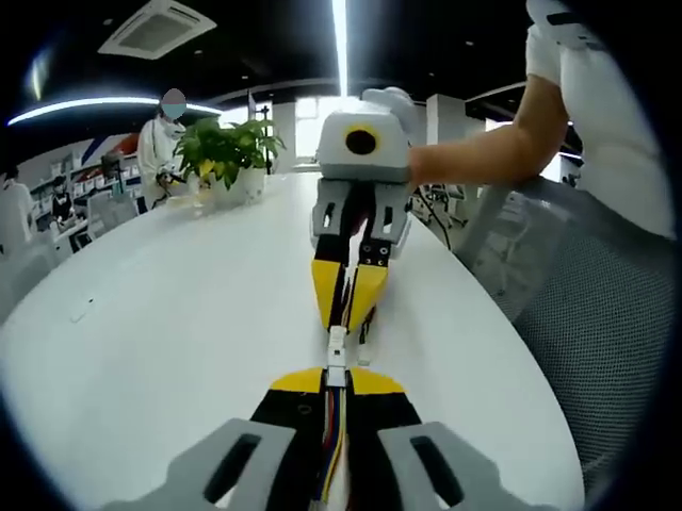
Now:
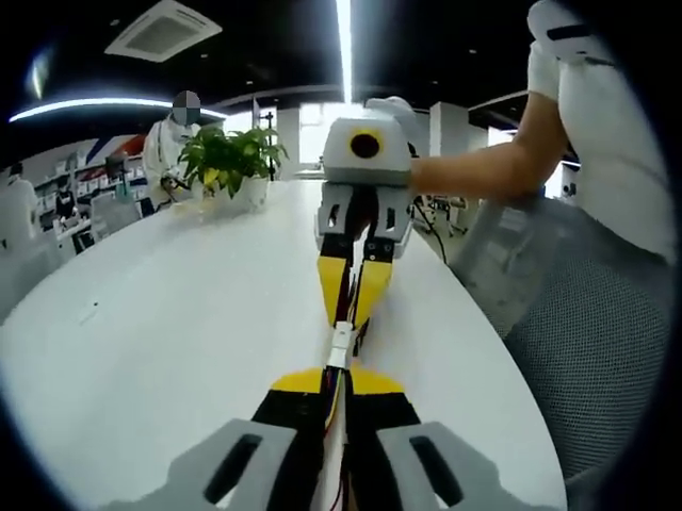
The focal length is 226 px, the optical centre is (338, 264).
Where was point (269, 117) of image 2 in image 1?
[264, 111]
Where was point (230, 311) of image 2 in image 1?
[226, 300]
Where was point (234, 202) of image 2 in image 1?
[231, 194]
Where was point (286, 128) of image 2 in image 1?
[281, 122]
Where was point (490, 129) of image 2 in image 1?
[487, 121]
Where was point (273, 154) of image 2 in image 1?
[269, 145]
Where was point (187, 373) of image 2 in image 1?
[180, 365]
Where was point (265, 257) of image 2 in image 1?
[263, 245]
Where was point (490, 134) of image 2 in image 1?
[487, 126]
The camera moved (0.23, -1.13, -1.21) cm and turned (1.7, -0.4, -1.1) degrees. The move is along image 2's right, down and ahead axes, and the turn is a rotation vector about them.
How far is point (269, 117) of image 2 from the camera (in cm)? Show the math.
In image 1: (264, 111)
Lens distortion: too large to triangulate
Estimated depth ≈ 177.7 cm
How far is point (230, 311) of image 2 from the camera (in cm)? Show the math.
In image 1: (226, 300)
Lens distortion: too large to triangulate
Estimated depth ≈ 24.4 cm
